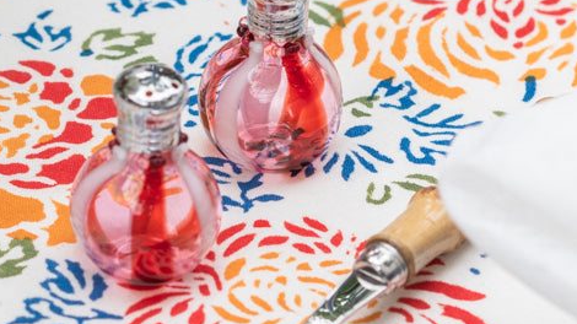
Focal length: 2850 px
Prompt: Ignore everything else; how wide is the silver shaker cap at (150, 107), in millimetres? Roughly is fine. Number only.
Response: 18

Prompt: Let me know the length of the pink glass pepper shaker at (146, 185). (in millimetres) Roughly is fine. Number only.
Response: 45

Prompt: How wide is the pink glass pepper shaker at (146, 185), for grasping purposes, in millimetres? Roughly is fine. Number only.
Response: 29

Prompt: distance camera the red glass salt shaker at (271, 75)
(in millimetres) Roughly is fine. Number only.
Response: 613

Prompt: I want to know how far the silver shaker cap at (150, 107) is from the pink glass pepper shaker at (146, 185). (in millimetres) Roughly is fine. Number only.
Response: 22

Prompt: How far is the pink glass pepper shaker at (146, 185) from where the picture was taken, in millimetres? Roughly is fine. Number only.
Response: 584

